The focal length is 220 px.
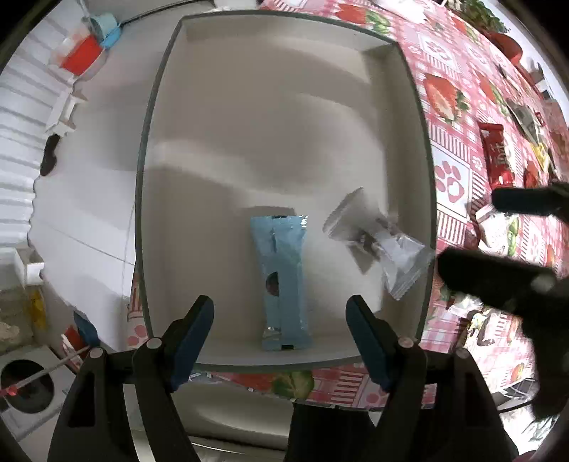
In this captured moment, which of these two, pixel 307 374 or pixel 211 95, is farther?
pixel 307 374

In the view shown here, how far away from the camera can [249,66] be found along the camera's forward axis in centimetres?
14.5

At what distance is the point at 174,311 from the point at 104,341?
1174mm

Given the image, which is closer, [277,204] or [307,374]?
[277,204]

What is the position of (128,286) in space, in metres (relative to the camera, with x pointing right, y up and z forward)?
(-0.662, -0.192, 0.782)

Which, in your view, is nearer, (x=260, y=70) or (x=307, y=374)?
(x=260, y=70)

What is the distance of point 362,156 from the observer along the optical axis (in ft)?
0.515

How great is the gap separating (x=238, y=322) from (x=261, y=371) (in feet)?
0.134

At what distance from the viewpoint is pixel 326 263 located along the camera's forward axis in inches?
6.08

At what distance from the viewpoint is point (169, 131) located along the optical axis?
13.8 cm

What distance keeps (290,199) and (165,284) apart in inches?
4.37

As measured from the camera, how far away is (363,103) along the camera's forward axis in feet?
0.521

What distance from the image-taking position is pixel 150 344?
0.221ft

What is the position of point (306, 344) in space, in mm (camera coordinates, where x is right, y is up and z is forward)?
(20, -76, 149)

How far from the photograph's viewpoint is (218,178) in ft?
0.486

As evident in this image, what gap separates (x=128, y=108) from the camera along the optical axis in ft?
2.513

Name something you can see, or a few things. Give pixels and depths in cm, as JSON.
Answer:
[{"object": "dark filling", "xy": [376, 242], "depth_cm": 14.7}, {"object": "light blue foil snack packet", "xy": [282, 280], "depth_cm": 14.4}]

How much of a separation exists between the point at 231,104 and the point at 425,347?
0.296 meters
